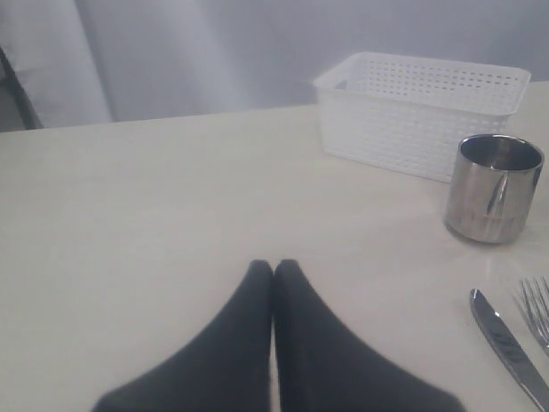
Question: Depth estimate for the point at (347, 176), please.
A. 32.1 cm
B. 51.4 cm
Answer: B.

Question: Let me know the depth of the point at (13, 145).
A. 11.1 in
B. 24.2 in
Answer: B.

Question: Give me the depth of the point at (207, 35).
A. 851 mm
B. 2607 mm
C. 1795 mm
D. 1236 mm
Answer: A.

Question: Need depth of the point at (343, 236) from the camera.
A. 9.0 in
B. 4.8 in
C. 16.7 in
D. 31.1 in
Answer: C.

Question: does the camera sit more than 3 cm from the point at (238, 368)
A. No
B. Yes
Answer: B.

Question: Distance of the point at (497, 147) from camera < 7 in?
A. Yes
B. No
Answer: B.

